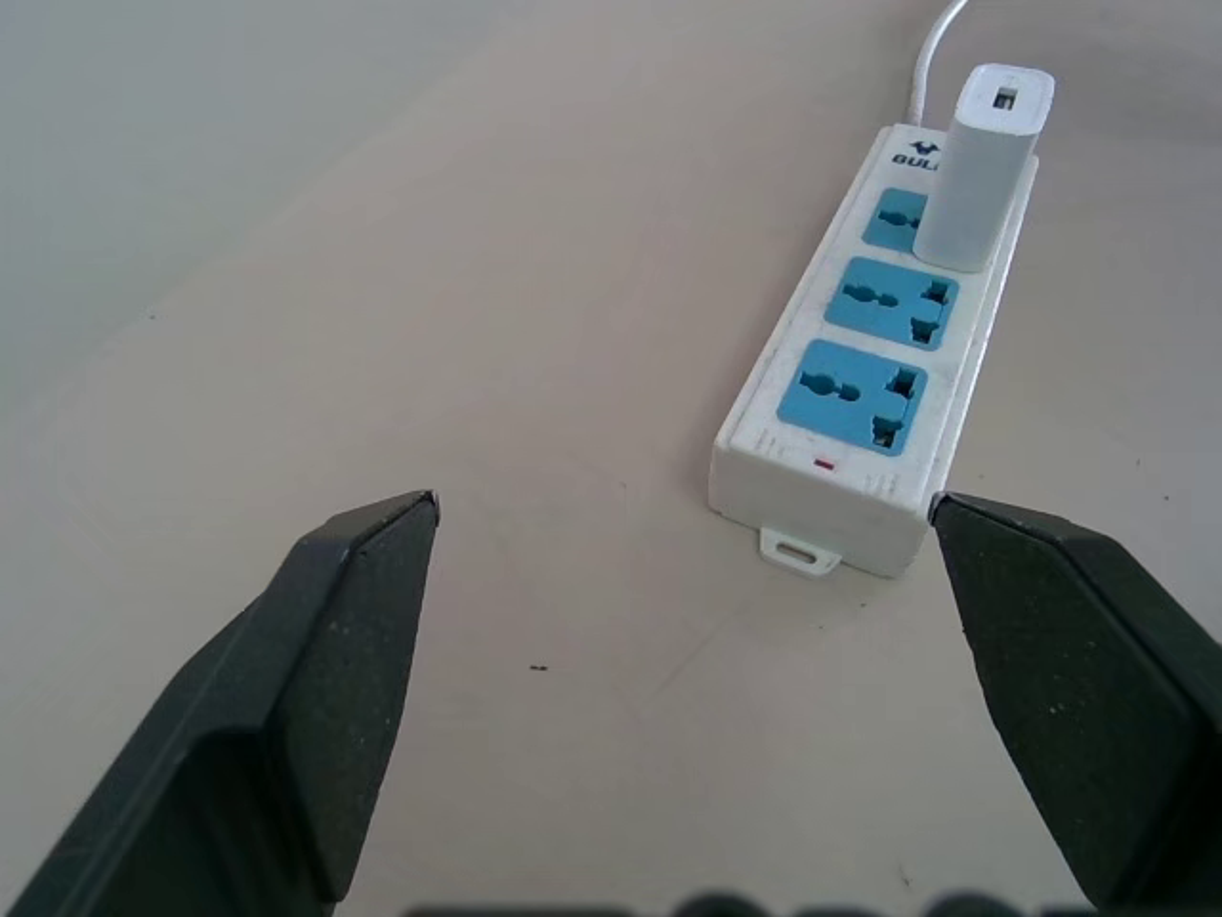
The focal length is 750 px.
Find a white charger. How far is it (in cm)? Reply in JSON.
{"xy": [1003, 106], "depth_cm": 20.5}
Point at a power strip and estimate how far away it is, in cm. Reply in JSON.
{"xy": [833, 449], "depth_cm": 19.4}
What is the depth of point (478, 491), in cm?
23.1
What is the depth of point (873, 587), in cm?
20.4
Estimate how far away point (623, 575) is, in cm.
21.0
